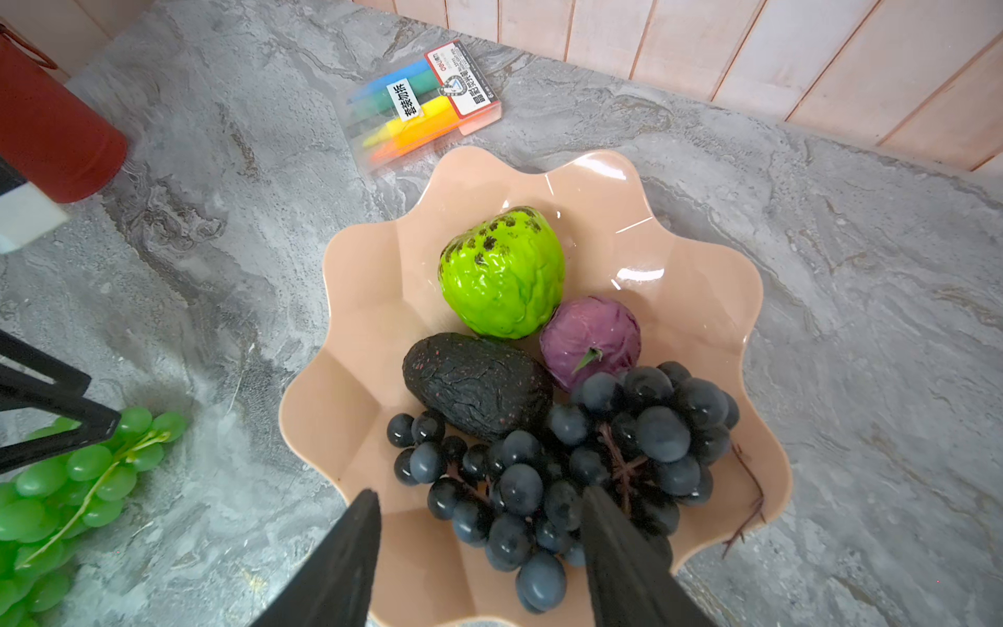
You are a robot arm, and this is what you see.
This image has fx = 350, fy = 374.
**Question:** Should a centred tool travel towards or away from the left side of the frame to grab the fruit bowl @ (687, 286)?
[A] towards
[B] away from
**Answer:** [B]

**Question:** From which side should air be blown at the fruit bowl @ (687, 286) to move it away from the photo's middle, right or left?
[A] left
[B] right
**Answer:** [A]

